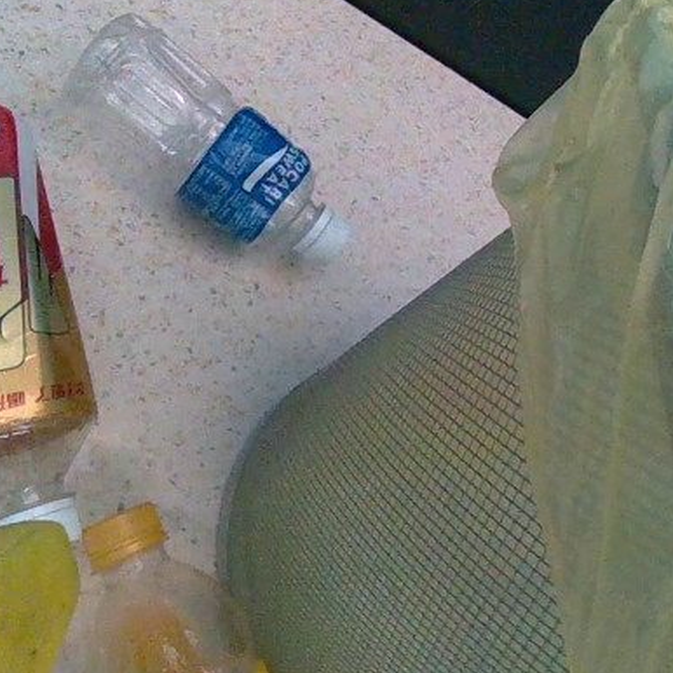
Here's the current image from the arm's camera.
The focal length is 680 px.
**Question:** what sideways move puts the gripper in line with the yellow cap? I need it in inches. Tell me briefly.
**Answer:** About 4.4 inches left, I think.

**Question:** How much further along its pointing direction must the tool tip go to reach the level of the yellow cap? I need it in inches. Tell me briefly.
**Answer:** Approximately 5.2 inches.

